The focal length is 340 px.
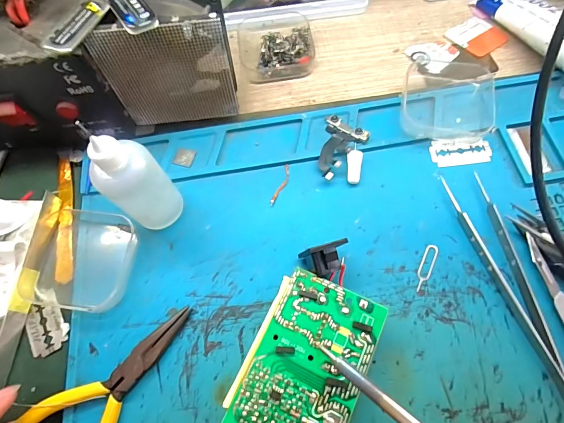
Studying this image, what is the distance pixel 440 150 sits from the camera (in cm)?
24.8

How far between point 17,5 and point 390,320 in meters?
0.281

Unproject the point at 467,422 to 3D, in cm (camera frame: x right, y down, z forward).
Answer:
(10.1, 11.5, 18.4)

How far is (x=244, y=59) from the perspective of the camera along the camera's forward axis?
0.971 ft

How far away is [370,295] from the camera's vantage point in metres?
0.212

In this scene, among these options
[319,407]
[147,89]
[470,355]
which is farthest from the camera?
[147,89]

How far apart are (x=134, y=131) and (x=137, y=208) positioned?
83 mm

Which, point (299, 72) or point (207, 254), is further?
point (299, 72)

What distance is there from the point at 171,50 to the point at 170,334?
17.4cm

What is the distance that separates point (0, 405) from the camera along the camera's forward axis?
0.169m

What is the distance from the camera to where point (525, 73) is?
27.7cm

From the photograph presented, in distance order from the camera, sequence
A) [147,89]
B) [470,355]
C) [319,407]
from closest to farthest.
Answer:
[319,407]
[470,355]
[147,89]

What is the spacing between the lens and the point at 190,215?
239mm

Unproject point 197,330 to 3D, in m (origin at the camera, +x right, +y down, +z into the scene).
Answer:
(-0.052, 0.073, 0.210)

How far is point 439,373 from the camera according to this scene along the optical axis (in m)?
0.194

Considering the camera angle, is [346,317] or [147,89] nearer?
[346,317]

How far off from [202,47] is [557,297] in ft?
0.858

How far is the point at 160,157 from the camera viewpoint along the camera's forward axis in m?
0.251

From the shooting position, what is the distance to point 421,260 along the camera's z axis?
0.219 metres

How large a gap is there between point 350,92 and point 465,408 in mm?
231

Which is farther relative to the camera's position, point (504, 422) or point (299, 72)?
point (299, 72)

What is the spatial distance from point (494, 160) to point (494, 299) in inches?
3.91

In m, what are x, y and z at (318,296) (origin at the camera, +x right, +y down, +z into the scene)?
(0.020, 0.048, 0.191)
